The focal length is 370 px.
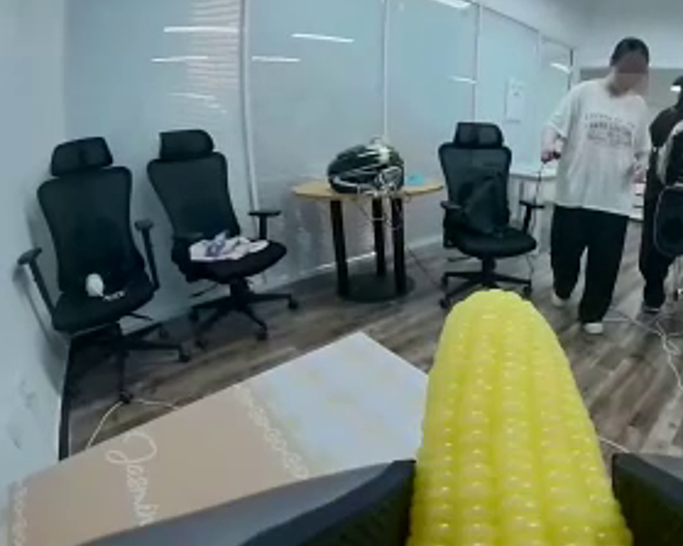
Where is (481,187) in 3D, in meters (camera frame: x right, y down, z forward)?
(0.792, -0.524, 2.084)

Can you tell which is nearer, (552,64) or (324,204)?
(324,204)

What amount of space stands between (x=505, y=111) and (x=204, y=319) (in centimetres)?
316.0

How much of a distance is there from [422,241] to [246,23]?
2.08 meters

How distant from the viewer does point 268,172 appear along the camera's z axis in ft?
8.26

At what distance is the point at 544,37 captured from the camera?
321.8 centimetres

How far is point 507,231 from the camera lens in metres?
2.09

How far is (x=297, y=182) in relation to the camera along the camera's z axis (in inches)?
103.59

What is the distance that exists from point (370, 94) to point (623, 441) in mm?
2676

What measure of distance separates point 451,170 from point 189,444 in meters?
2.09

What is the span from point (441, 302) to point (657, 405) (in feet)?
4.40

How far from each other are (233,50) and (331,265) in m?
1.57

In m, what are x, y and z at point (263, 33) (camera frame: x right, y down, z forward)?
(-0.566, -1.423, 2.206)

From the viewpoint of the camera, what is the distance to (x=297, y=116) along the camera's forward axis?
2483mm

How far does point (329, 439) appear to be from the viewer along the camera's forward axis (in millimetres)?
414

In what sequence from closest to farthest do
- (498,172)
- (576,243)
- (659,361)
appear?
(659,361), (576,243), (498,172)

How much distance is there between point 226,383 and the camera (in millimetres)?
1775

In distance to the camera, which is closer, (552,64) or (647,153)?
(647,153)

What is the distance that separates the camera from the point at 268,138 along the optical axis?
96.33 inches

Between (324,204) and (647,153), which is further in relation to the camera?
(324,204)

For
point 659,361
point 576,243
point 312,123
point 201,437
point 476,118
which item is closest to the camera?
point 201,437

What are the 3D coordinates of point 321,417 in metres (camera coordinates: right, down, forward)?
(-0.030, 0.171, 0.450)

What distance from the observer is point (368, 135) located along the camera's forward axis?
9.022ft
